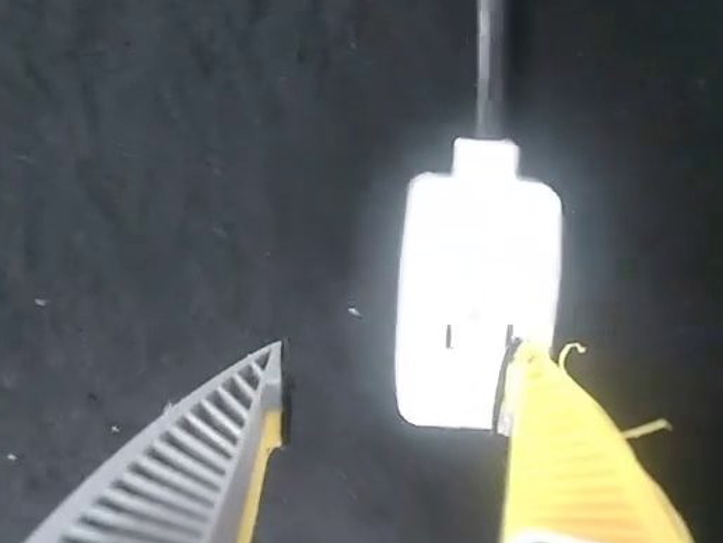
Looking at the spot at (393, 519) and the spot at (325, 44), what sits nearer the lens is the spot at (325, 44).
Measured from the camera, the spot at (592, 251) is 5.5 inches away.
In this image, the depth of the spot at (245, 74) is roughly 5.4 inches.
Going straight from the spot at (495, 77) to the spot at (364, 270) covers 2.0 inches.
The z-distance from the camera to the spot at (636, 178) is 5.4 inches.
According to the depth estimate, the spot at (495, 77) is 5.3 inches from the camera.
